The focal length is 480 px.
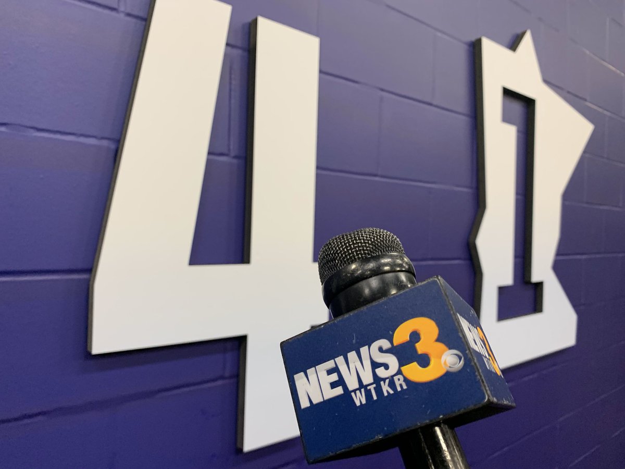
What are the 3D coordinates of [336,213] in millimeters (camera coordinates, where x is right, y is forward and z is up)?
(46, 918, 40)

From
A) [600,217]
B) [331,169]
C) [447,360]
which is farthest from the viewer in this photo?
[600,217]

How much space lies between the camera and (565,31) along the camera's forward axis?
1491 millimetres

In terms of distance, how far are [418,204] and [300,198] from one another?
352 millimetres

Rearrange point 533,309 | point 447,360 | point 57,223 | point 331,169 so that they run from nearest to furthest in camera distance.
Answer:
1. point 447,360
2. point 57,223
3. point 331,169
4. point 533,309

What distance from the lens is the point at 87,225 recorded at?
641 mm

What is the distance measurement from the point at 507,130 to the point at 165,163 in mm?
936

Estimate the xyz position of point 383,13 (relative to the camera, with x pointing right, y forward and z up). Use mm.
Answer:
(147, 994, 462)

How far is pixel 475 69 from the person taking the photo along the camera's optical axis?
120 cm

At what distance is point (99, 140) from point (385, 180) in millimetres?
571

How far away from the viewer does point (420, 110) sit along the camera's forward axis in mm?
1077

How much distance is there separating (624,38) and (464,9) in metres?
1.04

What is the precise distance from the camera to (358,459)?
964mm

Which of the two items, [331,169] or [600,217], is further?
[600,217]

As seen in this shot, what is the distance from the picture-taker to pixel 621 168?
5.79 ft

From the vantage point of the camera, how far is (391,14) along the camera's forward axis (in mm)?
1012

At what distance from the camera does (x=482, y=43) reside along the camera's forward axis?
117cm

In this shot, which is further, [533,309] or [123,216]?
[533,309]

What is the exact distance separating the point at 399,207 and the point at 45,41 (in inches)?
27.8

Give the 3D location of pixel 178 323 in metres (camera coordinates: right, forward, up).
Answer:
(-0.20, 0.71, -0.13)

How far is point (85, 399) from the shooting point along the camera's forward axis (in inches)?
25.5

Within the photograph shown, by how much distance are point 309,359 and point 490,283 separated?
93 centimetres

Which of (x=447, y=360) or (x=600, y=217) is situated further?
(x=600, y=217)
